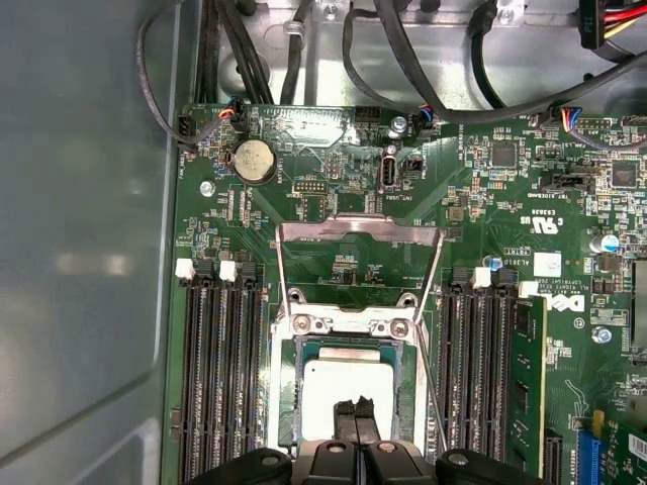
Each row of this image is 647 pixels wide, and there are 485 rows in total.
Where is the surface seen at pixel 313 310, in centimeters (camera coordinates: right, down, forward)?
(-0.4, 2.9, 18.9)

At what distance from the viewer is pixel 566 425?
7.49 inches

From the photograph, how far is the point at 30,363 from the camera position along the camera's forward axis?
0.373 ft

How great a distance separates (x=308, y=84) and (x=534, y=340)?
0.167 m

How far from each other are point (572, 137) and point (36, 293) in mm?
231

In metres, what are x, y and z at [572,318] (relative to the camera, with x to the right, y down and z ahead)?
(0.121, 0.034, 0.192)

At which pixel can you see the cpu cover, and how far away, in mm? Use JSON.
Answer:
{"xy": [361, 235], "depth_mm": 193}

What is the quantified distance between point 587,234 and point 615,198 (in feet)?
0.073

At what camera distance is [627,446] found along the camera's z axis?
0.534ft

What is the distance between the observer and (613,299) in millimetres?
191

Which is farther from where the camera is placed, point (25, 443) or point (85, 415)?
point (85, 415)

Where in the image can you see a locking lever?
(431, 270)

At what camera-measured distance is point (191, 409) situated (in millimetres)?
195

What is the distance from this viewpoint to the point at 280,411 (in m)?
0.194

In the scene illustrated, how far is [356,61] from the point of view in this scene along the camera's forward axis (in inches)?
8.46

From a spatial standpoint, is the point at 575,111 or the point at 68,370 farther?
the point at 575,111

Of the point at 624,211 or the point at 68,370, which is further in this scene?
the point at 624,211

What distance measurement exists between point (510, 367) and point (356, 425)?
9.6cm

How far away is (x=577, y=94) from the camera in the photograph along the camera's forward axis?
18.3cm
